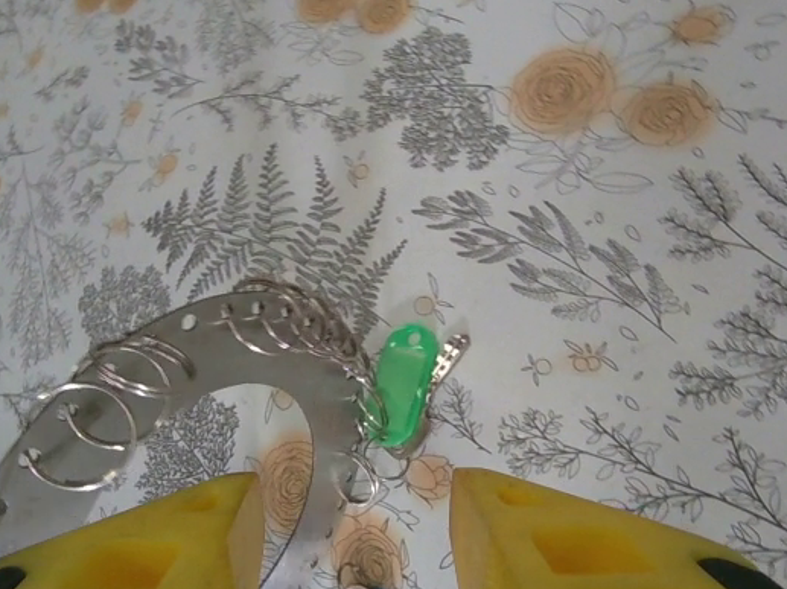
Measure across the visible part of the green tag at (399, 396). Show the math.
True span ≈ 4.6 cm
Edges: (388, 447), (415, 325)
Apparent span = √((415 − 388)² + (447 − 325)²) = 125 px
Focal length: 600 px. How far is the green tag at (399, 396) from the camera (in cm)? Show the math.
Depth = focal length × true span ÷ apparent span = 600 × 4.6 ÷ 125 = 22.1 cm
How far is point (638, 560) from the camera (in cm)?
6.5
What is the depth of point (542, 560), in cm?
6.4
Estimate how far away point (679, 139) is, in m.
0.215
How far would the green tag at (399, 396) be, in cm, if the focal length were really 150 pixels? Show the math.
Depth = focal length × true span ÷ apparent span = 150 × 4.6 ÷ 125 = 5.5 cm
